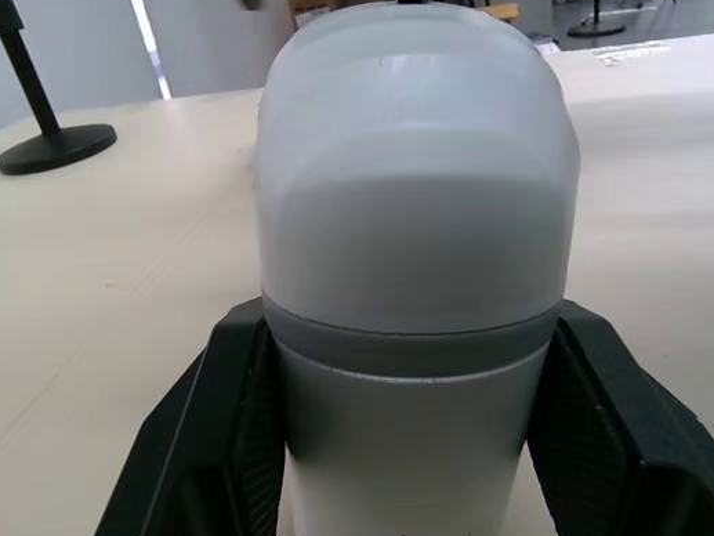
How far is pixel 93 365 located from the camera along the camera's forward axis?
0.210m

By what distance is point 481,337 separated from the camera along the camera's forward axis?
0.065m

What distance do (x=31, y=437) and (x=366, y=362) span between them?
0.166m

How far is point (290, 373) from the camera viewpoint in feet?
0.242

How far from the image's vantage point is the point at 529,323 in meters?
0.067

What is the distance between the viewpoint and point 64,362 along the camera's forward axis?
216 mm

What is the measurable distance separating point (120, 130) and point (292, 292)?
558 millimetres

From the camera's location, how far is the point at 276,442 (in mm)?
75

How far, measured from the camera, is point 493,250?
0.062 metres

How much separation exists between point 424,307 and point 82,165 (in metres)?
0.484

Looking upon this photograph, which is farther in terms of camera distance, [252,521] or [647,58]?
[647,58]

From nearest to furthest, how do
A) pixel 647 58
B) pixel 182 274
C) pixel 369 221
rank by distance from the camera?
pixel 369 221 < pixel 182 274 < pixel 647 58

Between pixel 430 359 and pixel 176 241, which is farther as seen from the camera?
pixel 176 241

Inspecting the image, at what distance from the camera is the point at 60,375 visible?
209 mm

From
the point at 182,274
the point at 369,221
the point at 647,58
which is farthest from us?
the point at 647,58

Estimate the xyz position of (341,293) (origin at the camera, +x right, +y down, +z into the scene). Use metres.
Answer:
(-0.002, 0.003, 0.064)

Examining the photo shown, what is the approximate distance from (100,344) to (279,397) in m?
0.172

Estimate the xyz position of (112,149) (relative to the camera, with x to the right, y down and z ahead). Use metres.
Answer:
(-0.229, -0.110, 0.502)

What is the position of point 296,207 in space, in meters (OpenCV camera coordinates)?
(-0.007, -0.007, 0.063)

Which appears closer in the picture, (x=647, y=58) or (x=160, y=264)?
(x=160, y=264)

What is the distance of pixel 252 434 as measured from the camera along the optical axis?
6.3cm

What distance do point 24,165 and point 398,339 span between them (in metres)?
0.491
